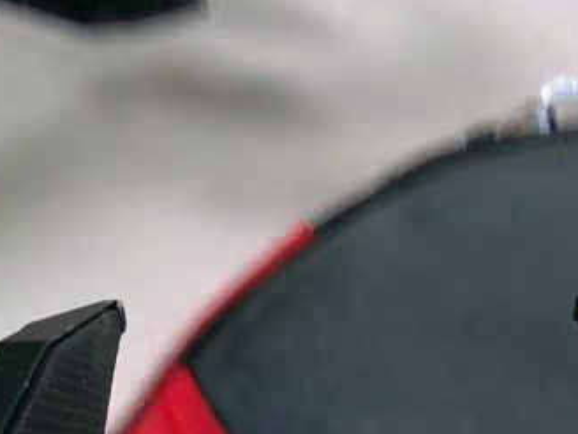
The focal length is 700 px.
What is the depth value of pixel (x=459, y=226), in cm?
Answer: Roughly 19.3 centimeters.
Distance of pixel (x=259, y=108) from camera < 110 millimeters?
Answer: nope
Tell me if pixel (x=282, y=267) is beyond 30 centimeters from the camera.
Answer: nope
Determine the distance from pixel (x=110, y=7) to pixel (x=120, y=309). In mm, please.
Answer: About 81 millimeters.
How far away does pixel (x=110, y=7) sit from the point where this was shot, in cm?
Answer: Estimated at 15.6 centimeters.
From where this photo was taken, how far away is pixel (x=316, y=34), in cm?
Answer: Roughly 28.4 centimeters from the viewpoint.
